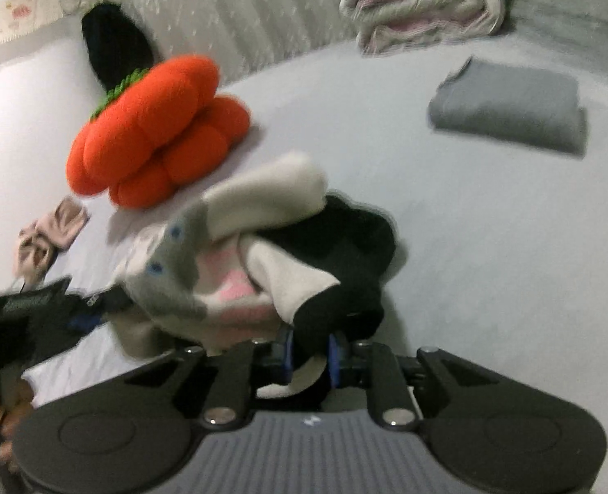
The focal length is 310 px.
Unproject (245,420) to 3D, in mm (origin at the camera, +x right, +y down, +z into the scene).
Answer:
(-13, 37, 57)

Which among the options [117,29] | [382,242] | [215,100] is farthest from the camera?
[117,29]

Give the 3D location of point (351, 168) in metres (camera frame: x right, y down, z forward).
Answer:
(0.058, -0.096, 0.361)

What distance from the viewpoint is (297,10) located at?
1735mm

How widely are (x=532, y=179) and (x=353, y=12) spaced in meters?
0.763

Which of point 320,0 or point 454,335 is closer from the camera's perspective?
point 454,335

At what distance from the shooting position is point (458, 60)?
1.737 feet

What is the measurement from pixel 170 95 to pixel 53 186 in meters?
1.814

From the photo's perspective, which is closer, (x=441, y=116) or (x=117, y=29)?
(x=441, y=116)

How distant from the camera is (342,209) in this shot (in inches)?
8.28

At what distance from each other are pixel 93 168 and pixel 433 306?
52.0cm

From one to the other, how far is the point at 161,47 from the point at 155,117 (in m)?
2.272

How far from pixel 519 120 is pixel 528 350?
257 millimetres

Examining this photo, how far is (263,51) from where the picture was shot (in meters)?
1.957

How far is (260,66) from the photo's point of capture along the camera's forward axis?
2.050m

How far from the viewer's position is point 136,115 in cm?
39.2

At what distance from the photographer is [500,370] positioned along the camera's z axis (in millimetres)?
147

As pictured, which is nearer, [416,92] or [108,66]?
[416,92]

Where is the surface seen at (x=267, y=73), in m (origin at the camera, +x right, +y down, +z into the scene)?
(-0.161, -0.744, 1.152)

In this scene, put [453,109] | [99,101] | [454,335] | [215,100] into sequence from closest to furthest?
[454,335], [453,109], [215,100], [99,101]

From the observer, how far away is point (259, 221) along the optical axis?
0.181 meters

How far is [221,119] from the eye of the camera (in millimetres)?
537

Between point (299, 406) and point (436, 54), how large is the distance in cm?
80.8
